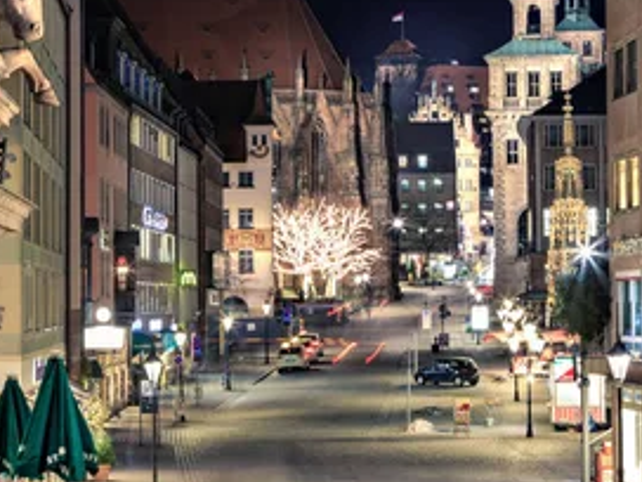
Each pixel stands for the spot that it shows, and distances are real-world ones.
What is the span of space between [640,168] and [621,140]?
1546 millimetres

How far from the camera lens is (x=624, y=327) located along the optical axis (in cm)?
4745

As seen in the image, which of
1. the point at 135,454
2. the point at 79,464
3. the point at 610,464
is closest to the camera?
the point at 79,464

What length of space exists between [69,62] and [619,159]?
664 inches

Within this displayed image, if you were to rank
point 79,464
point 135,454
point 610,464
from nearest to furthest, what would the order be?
point 79,464 < point 610,464 < point 135,454

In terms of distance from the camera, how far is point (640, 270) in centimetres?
4578

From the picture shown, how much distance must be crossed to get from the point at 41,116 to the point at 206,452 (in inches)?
455

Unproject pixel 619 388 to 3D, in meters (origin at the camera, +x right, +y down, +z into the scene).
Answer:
(5.96, 2.95, 43.13)

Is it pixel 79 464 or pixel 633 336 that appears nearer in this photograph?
pixel 79 464

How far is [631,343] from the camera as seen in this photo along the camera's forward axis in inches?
1841

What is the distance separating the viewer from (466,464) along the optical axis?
166 feet

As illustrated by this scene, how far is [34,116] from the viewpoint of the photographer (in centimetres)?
4419

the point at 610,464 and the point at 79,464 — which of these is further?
the point at 610,464

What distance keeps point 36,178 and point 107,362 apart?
23360mm

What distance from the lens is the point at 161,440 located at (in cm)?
5923

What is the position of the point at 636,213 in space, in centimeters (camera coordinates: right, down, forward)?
(674, -58, 4621)

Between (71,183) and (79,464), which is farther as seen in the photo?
(71,183)

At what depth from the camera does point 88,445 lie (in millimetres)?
22992

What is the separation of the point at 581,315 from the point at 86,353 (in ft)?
54.4

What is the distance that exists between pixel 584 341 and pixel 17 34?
167 feet

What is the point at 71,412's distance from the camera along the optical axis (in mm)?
23074

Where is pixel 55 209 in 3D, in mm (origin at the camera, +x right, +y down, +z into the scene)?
(-6503, -782, 53354)

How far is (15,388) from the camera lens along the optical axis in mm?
23170
